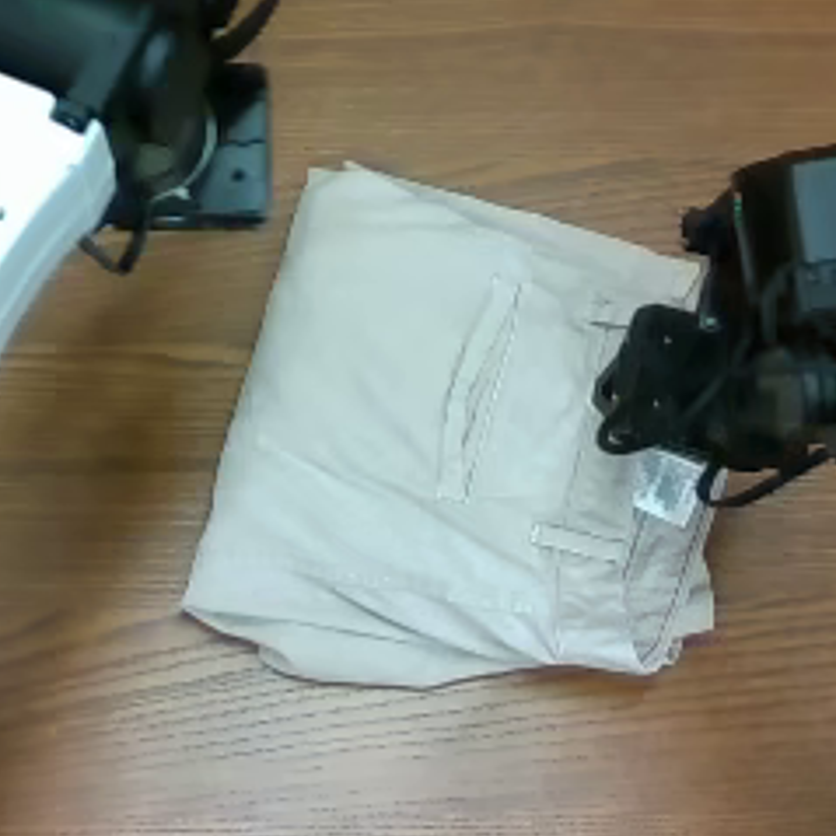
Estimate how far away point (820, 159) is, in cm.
66.6
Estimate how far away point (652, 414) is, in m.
0.769
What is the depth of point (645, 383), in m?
0.769
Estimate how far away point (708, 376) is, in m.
0.750
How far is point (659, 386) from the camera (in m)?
0.771
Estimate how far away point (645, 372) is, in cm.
76.9
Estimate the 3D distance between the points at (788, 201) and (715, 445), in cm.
14.6
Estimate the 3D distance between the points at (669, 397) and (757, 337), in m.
0.060
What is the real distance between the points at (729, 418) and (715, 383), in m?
0.017
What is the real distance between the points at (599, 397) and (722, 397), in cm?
12.8
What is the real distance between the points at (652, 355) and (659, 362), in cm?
0.5
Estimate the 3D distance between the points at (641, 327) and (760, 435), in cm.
7.9
